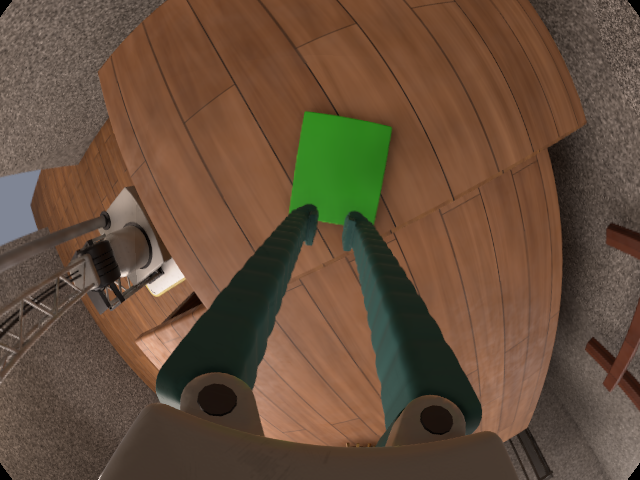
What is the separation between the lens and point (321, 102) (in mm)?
305

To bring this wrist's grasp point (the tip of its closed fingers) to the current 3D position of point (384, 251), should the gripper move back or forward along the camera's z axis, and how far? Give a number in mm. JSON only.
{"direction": "back", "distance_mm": 122}

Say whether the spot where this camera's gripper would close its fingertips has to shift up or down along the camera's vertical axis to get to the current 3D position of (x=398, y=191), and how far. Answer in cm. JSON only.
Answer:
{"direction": "up", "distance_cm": 5.6}

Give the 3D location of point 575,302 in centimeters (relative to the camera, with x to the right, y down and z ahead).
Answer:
(215.8, 52.8, 107.9)

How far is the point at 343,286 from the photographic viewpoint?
499mm

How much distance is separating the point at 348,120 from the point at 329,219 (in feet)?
0.49

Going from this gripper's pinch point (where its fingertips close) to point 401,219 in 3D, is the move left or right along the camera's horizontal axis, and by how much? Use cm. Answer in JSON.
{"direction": "right", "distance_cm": 11.3}

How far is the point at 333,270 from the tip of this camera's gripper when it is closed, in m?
0.20

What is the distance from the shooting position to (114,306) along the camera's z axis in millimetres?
749

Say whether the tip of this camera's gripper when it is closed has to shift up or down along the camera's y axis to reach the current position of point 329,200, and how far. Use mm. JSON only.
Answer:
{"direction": "up", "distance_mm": 41}

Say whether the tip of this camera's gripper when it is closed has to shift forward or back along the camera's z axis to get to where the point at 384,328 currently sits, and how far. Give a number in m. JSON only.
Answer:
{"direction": "back", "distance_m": 0.199}

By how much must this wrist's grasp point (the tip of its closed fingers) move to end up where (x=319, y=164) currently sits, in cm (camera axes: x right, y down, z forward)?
(-1.4, -9.1, 2.3)

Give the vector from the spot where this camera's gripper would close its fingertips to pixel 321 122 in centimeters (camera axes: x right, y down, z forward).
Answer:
(-1.1, -15.1, 0.5)

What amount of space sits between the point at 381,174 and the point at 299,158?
0.12m

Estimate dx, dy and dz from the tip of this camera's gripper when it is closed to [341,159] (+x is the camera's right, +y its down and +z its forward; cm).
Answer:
(1.7, -9.8, 1.9)

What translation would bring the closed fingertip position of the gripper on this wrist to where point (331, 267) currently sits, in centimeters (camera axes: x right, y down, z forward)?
(1.1, 7.4, 18.5)

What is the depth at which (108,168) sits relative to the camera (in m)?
1.18

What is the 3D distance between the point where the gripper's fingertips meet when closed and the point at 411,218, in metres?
0.14

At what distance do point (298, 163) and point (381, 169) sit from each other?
4.74 inches

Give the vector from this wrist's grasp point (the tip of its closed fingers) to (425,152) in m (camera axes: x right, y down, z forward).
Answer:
(0.148, -0.116, 0.015)
